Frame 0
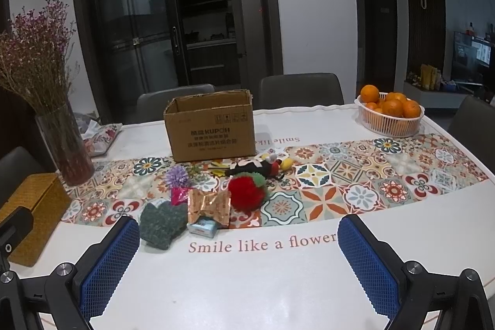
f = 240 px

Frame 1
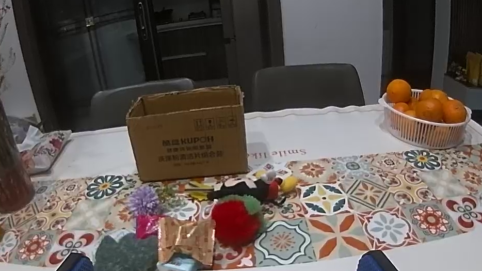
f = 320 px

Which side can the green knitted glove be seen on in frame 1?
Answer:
Left.
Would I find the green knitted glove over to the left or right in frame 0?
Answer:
Left.
